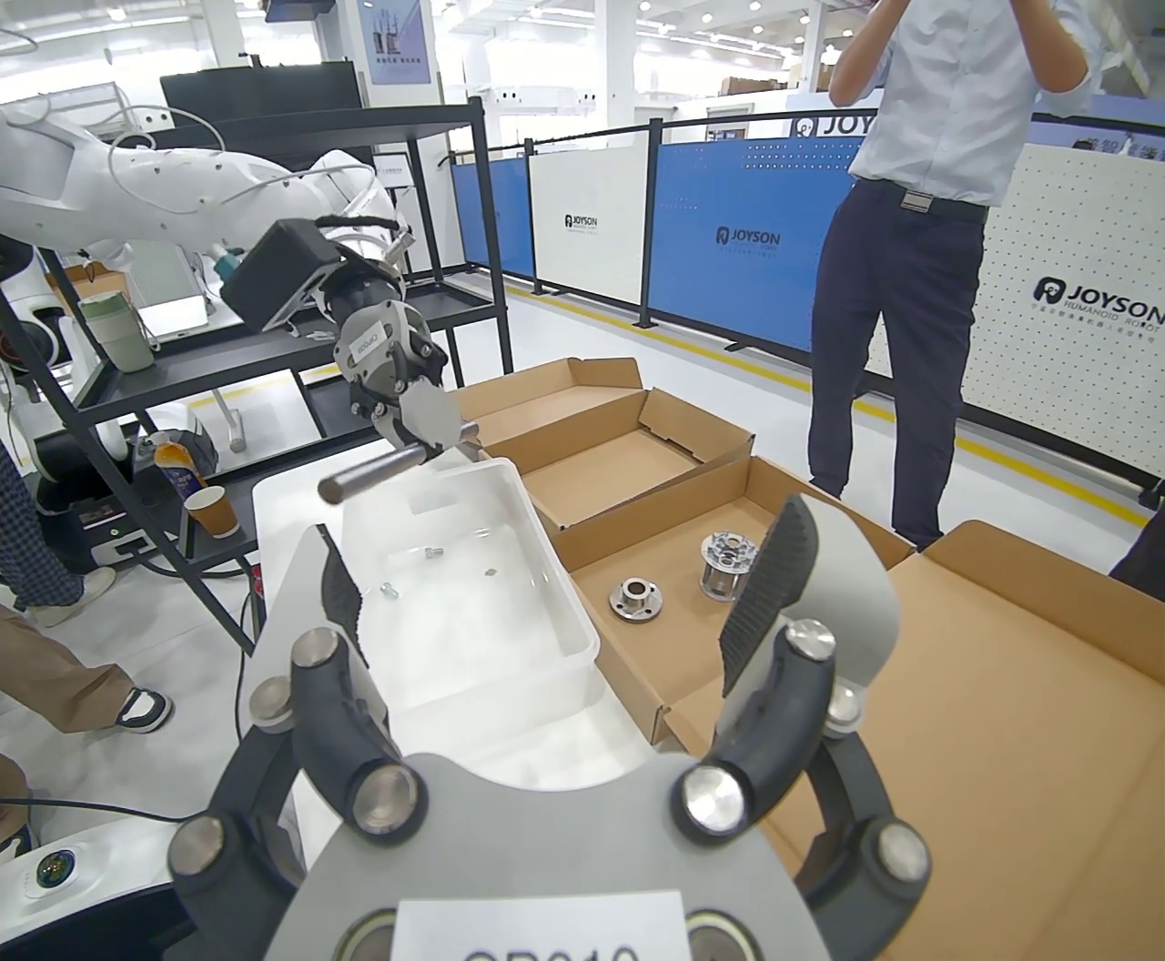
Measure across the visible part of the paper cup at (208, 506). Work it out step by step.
Physical span ~ 11.2 cm
Edges: (200, 489), (224, 537)
Span in the image = sqrt((224 - 200)**2 + (537 - 489)**2) = 54 px
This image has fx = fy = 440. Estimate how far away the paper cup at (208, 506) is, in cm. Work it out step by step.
Distance = focal length * physical span / span in the image = 440 * 11.2 / 54 = 91.3 cm
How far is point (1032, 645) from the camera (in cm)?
33.7
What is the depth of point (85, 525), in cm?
119.8
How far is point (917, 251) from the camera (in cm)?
81.5
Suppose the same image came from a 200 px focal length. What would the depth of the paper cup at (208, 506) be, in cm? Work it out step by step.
Distance = focal length * physical span / span in the image = 200 * 11.2 / 54 = 41.5 cm
